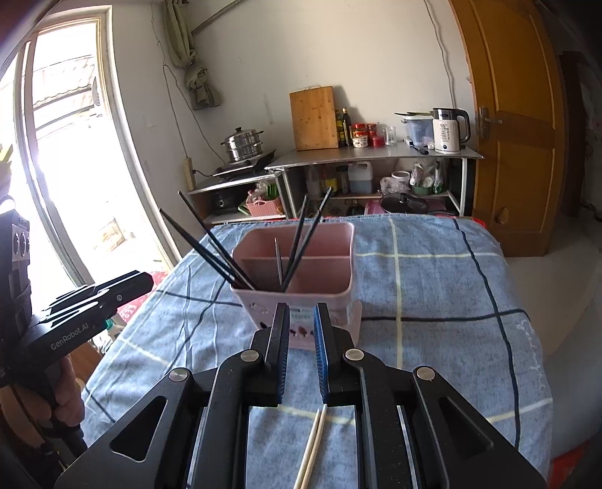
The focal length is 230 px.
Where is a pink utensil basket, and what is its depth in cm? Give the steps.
Pixel: (323, 277)
Opposite edges: (234, 292), (353, 283)
Size in the image = sqrt((353 - 234)^2 + (292 - 283)^2) = 119 px
Physical size ≈ 14.2 cm
Distance = focal length * physical size / size in the image = 230 * 14.2 / 119 = 27.4 cm
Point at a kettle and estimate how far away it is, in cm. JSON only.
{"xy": [446, 128], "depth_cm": 83.3}
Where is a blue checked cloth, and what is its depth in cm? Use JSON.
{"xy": [435, 291], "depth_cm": 31.8}
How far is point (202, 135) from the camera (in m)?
1.522
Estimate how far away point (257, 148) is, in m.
1.400
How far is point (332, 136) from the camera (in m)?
1.386
